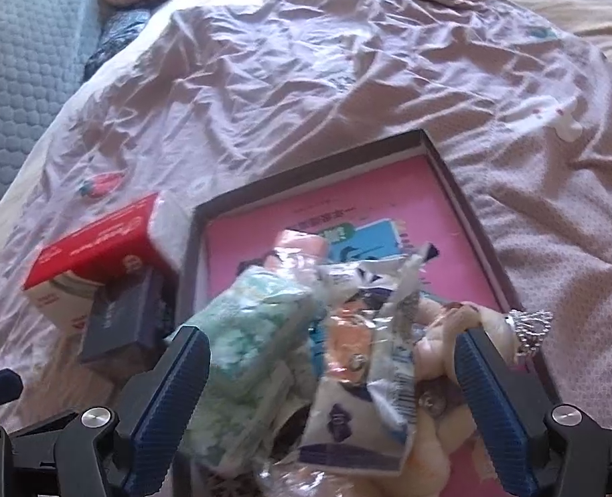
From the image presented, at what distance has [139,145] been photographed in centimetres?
60.8

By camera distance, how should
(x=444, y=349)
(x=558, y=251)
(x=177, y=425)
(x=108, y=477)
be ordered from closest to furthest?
(x=108, y=477)
(x=177, y=425)
(x=444, y=349)
(x=558, y=251)

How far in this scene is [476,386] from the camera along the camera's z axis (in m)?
0.10

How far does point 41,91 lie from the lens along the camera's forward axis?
3.330ft

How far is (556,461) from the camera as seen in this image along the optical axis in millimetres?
65

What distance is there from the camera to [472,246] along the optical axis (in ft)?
0.92

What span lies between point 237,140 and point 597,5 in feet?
1.90

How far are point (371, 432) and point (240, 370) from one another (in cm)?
7.4

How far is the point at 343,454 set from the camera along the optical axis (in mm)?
169

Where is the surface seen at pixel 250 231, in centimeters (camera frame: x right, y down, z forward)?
(-5.0, -1.5, 36.7)

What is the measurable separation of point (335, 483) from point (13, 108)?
120.7 cm

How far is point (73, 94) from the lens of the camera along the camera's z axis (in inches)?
43.05

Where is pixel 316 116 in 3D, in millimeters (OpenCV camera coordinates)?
(10, -142, 430)

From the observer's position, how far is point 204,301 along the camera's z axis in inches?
13.28

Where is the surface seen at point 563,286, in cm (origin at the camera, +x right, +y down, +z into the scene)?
(15.8, 2.6, 22.0)

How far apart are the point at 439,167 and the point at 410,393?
0.676ft

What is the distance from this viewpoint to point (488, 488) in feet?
0.59

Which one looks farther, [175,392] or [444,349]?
[444,349]

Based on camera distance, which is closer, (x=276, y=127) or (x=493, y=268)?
(x=493, y=268)

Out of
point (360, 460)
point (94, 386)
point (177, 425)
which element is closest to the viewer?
point (177, 425)

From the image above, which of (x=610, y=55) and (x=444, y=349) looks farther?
(x=610, y=55)

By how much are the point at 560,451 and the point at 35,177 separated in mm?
941

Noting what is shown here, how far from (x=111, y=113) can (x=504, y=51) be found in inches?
25.97
